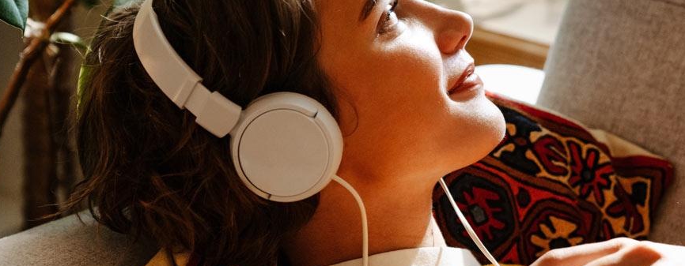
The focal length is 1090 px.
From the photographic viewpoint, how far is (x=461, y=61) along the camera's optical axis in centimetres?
107

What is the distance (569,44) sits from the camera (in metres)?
1.37

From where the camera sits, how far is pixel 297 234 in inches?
44.4

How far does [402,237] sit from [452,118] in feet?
0.50

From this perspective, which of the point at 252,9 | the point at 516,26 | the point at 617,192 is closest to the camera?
the point at 252,9

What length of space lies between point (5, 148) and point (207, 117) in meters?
1.29

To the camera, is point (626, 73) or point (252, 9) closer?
point (252, 9)

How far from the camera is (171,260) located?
1.07 meters

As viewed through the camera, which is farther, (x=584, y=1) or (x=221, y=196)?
(x=584, y=1)

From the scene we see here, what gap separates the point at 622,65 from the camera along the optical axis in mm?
1314

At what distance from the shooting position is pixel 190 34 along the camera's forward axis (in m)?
1.02

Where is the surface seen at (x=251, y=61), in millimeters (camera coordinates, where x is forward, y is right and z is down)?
(997, -82, -65)

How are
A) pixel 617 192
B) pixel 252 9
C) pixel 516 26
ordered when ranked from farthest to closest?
pixel 516 26 > pixel 617 192 > pixel 252 9

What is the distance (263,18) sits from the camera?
99 centimetres

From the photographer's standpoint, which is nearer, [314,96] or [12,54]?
[314,96]

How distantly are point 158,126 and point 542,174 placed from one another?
46 centimetres

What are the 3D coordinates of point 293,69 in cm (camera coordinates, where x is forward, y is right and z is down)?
(101, -5, -6)

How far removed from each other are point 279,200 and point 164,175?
14 cm

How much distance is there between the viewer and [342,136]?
103 cm

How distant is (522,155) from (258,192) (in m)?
0.40

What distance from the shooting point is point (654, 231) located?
4.23 feet

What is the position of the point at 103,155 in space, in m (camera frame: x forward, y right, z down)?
(1.08, -0.23, 0.02)

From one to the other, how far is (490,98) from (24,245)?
0.55 metres
